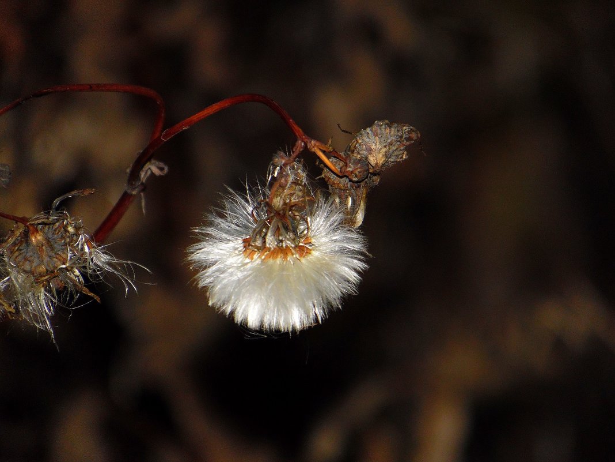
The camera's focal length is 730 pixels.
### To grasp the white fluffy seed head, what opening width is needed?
2.2 cm

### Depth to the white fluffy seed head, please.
8.8 cm

